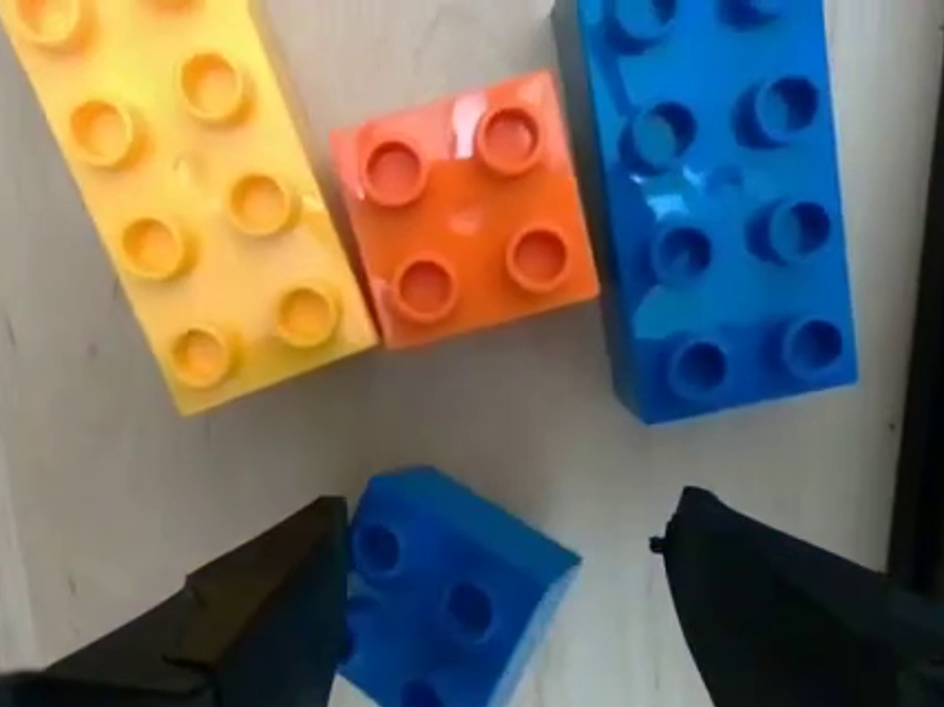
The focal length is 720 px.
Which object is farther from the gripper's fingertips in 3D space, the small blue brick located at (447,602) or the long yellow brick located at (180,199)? The long yellow brick
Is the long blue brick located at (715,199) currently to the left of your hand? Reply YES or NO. NO
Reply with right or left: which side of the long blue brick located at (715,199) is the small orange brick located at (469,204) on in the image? Left
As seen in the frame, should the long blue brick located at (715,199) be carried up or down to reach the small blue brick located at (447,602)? Down
